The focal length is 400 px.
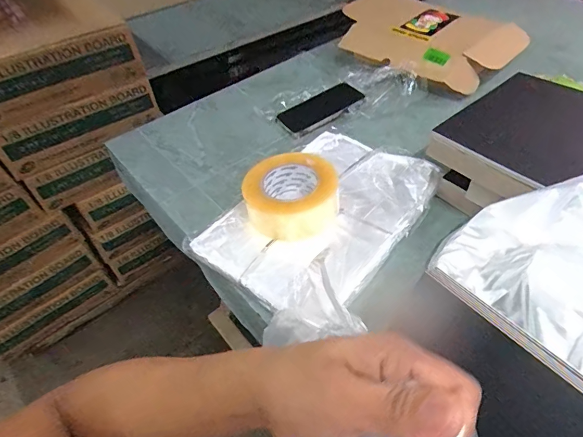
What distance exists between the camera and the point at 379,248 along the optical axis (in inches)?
20.47

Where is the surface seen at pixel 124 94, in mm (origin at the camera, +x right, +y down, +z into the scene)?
(-490, -364, 1221)

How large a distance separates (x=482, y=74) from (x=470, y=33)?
0.319 ft

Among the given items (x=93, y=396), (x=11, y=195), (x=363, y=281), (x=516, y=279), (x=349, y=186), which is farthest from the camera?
(x=11, y=195)

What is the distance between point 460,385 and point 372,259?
35.4 cm

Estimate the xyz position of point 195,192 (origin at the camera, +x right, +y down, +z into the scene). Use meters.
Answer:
(-0.164, -0.045, 0.709)

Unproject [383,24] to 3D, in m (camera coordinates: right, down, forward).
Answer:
(0.204, -0.428, 0.881)

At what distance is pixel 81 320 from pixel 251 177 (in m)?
1.308

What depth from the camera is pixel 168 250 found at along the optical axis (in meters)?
1.575

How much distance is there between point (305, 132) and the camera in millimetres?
756

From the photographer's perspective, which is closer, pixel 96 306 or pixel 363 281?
pixel 363 281

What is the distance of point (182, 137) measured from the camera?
0.789 metres

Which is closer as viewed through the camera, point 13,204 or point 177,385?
point 177,385

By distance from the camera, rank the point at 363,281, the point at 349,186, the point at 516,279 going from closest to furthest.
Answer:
the point at 516,279 → the point at 363,281 → the point at 349,186

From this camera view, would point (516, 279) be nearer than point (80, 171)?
Yes

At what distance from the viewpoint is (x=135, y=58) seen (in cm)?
114.8

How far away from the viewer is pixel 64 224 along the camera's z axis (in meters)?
1.333

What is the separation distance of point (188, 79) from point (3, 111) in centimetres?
59.7

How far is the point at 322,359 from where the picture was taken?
0.600 feet

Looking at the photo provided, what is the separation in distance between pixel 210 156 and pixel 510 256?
53.3cm

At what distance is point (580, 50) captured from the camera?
864 millimetres

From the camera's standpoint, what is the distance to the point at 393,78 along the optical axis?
0.774m

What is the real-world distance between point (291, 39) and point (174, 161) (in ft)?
3.627
